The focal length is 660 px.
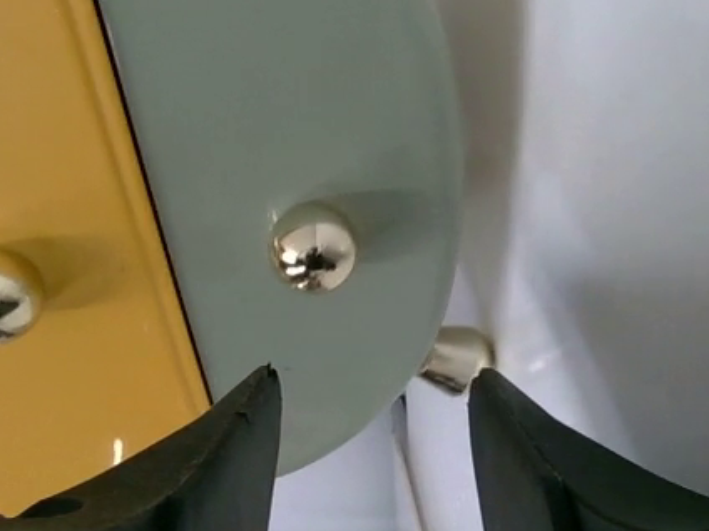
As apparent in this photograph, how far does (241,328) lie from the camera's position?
18.3 centimetres

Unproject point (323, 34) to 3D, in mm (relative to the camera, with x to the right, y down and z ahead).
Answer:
(-7, -50, 144)

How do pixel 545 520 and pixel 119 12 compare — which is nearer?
pixel 545 520

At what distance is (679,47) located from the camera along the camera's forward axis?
100 mm

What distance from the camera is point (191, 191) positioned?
0.159 meters

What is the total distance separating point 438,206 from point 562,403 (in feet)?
0.202

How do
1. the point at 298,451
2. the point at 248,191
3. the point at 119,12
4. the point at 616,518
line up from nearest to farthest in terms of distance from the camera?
the point at 616,518, the point at 119,12, the point at 248,191, the point at 298,451

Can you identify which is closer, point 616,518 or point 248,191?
point 616,518

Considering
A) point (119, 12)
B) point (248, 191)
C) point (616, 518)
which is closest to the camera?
point (616, 518)

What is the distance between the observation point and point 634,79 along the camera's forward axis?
0.115 meters

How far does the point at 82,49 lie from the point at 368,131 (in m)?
0.063

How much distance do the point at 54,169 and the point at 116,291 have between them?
0.113 ft

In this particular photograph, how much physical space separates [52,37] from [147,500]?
0.101m

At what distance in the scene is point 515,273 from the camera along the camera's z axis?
0.199 m

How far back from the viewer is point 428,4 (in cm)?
14.7

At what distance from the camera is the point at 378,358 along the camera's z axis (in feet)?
0.644

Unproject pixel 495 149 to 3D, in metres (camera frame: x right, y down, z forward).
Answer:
(0.044, -0.036, 0.204)

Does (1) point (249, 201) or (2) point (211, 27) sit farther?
(1) point (249, 201)

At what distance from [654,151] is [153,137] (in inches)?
4.13

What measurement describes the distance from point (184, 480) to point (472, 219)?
18.1cm

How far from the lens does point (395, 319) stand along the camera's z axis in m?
0.190

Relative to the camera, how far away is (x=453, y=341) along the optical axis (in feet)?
0.772

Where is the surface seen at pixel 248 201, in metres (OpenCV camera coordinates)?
(-0.026, -0.016, 0.162)
